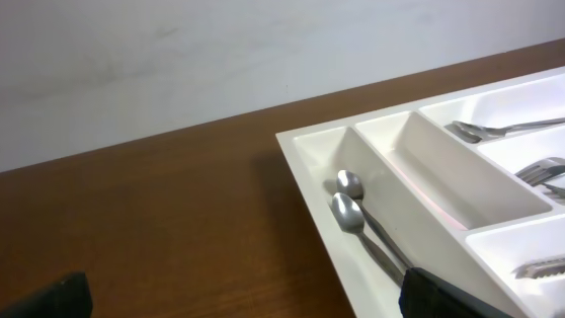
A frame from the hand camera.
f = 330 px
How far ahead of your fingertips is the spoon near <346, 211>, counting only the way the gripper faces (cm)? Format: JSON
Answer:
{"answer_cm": 20.2}
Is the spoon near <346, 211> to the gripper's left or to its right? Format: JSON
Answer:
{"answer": "right"}
